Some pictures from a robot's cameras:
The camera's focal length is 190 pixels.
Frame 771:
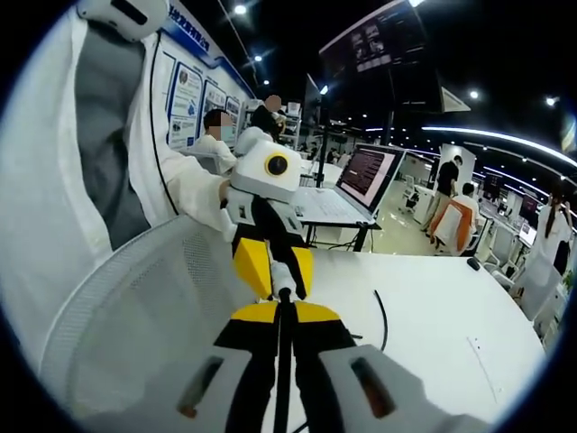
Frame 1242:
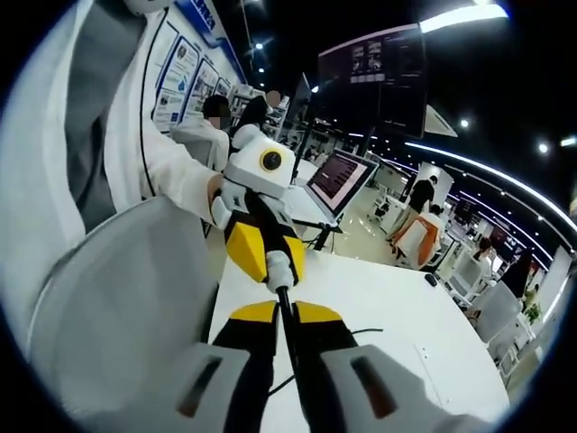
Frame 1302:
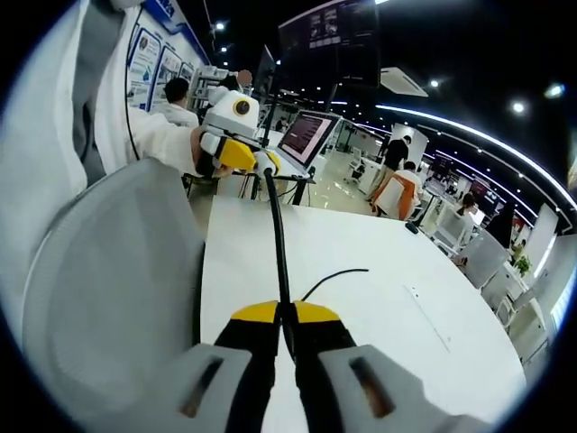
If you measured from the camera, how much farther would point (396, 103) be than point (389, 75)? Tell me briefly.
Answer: Roughly 143.7 cm.
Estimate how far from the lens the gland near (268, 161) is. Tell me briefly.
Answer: Depth: 17.1 cm.
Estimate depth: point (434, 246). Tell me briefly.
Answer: Somewhere near 84.8 cm.
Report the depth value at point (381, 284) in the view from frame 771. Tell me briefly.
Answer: The depth is 49.2 cm.
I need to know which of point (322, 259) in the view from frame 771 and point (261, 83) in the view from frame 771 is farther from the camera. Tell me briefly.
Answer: point (261, 83) in the view from frame 771
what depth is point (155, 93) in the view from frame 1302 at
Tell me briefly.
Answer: Estimated at 155.8 cm.
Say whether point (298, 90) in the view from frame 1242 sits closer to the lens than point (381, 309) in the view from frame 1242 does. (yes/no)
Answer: No.
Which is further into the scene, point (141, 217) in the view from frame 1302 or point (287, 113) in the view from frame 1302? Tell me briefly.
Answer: Point (287, 113) in the view from frame 1302, I'd say.
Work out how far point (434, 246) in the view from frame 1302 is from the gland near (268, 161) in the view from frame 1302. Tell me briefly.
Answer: It comes to 111.5 cm.
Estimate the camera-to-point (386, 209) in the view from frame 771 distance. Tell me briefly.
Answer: Around 385.8 cm.
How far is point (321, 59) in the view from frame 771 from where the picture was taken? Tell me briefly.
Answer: It's 65.5 cm away.
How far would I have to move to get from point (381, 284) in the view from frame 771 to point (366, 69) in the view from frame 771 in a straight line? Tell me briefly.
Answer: approx 69.4 cm
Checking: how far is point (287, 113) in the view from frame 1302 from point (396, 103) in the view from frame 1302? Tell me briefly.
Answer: ~282.2 cm
